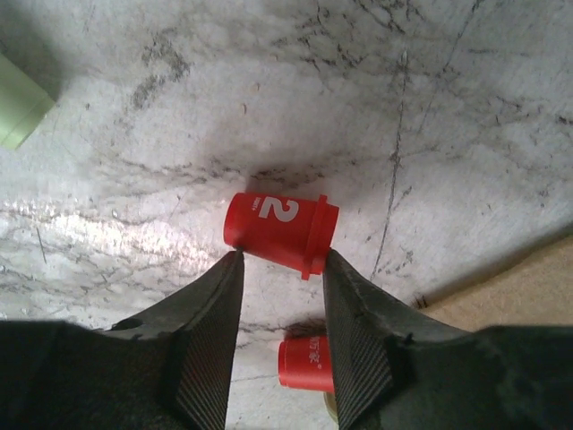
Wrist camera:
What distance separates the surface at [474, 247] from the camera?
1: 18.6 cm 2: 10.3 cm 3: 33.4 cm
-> 1: 18.6 cm
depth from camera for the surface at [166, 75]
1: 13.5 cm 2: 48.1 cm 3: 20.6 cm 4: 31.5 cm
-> 1: 13.5 cm
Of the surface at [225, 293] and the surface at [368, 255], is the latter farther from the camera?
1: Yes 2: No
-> 1: Yes
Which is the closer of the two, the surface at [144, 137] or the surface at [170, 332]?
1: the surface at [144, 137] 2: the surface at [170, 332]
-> 2: the surface at [170, 332]
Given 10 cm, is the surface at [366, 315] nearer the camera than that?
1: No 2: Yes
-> 2: Yes
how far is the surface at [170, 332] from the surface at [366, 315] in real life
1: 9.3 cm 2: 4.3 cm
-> 2: 4.3 cm
